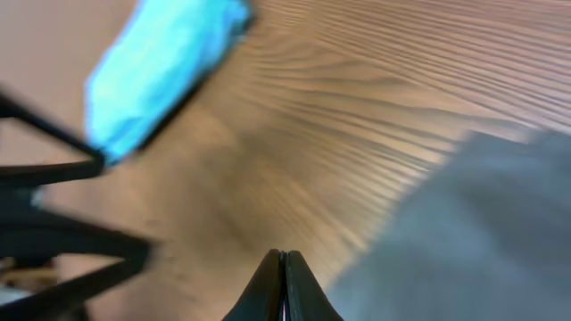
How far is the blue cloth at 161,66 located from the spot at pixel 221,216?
approximately 22.4 cm

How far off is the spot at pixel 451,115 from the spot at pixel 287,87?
approximately 15.2 cm

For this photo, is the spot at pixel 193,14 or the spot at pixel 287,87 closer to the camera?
the spot at pixel 287,87

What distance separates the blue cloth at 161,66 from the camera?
approximately 38.8 cm

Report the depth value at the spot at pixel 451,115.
approximately 19.7 cm

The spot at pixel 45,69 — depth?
approximately 61.1 cm

